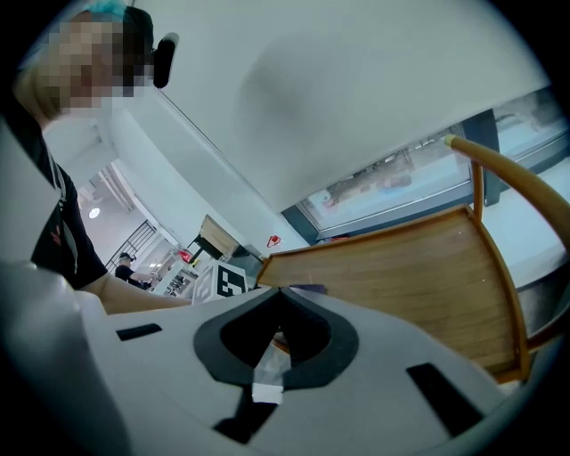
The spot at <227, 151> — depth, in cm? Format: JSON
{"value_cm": 56.9}
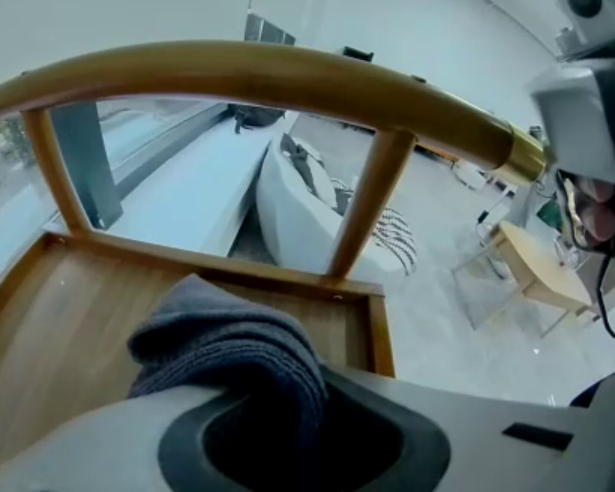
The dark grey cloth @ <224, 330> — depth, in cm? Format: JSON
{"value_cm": 8.7}
